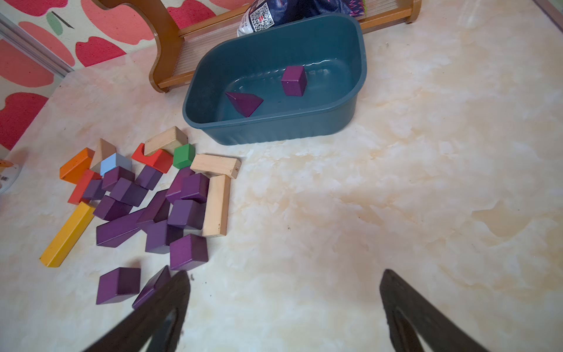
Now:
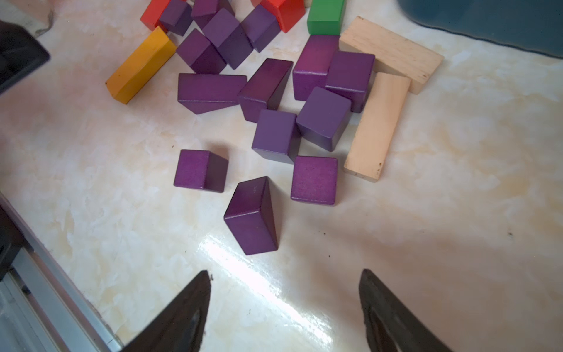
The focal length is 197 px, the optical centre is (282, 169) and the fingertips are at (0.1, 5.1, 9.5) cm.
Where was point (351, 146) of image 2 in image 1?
[204, 222]
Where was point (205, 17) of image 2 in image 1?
[111, 186]
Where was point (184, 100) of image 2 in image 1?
[101, 242]
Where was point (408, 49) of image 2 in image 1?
[221, 161]
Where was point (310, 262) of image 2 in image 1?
[201, 305]
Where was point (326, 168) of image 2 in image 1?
[186, 241]
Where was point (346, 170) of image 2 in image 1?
[205, 236]
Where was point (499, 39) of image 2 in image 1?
[261, 139]
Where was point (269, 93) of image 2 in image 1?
[155, 213]
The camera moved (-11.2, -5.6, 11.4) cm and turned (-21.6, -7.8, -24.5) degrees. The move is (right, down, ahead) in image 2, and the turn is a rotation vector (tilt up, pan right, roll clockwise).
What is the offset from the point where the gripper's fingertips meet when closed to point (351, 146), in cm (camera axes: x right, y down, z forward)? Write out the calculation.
Match in image 1: (204, 222)
Lens distortion: small
Without the rotation = (204, 222) rotated by (21.6, 7.8, 24.5) degrees = (234, 118)
Shift in x = 234 - 351 = -117 px
Pixels from centre = 234 - 282 = -48 px
Depth = (focal length * move right - pixels from centre * move ahead) / shift = (197 * (-11.2) - (-48) * 11.4) / (-117) = (-2206.4 - (-547.2)) / (-117) = -1659.2 / (-117) = 14.2 cm
Right of the camera: about 4.9 cm
Down from the camera: about -1.5 cm
From the fingertips = (right, down, depth) - fingertips = (4.9, -1.5, 14.2) - (0.1, 5.1, 9.5) = (4.8, -6.6, 4.7) cm
Is that point where the fingertips would close? no
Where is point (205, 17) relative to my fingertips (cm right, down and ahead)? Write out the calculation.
Match in image 1: (111, 186)
Lens distortion: small
Without the rotation = (111, 186) rotated by (21.6, 7.8, 24.5) degrees = (162, 45)
Shift in x = 162 - 205 = -43 px
Pixels from centre = 162 - 282 = -120 px
Depth = (focal length * move right - pixels from centre * move ahead) / shift = (197 * (-11.2) - (-120) * 11.4) / (-43) = (-2206.4 - (-1368)) / (-43) = -838.4 / (-43) = 19.5 cm
Right of the camera: about -7.6 cm
Down from the camera: about -14.0 cm
From the fingertips = (right, down, depth) - fingertips = (-7.6, -14.0, 19.5) - (0.1, 5.1, 9.5) = (-7.7, -19.1, 10.0) cm
Is that point where the fingertips would close? no
